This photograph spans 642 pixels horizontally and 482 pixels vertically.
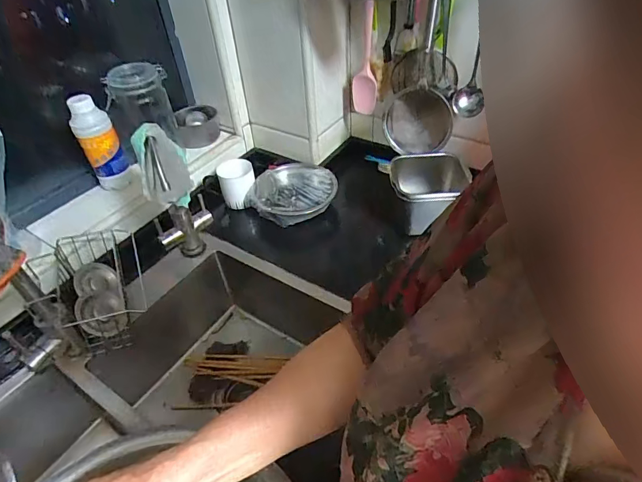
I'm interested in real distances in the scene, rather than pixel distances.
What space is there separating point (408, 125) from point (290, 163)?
0.917 ft

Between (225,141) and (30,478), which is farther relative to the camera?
(225,141)

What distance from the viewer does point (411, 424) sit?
244mm

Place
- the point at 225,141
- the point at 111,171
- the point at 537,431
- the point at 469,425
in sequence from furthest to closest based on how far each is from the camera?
the point at 225,141
the point at 111,171
the point at 469,425
the point at 537,431

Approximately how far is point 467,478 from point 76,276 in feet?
2.241

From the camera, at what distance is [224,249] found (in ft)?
2.728

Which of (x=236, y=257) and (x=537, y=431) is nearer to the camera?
(x=537, y=431)

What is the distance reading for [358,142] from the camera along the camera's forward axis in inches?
40.49

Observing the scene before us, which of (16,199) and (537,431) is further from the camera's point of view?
(16,199)

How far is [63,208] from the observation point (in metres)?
0.817

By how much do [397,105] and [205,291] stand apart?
554 millimetres

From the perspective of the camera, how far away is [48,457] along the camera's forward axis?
70.9cm

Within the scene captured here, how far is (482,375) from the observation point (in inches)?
8.46

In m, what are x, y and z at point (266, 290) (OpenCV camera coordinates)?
(-0.102, 0.092, 0.763)

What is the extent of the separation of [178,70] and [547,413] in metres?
1.133

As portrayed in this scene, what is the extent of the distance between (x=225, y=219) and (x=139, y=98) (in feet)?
1.059

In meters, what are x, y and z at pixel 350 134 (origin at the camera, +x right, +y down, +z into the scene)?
(0.075, -0.270, 1.035)

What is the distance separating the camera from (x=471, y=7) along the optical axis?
2.388 feet

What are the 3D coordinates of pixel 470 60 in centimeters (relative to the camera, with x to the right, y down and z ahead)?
(28.2, -34.0, 76.6)

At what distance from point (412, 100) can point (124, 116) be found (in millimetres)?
586

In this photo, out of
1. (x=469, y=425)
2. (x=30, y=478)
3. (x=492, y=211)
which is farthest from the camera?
(x=30, y=478)

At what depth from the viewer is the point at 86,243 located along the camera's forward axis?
0.739 metres

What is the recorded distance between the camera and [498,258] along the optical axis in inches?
9.23
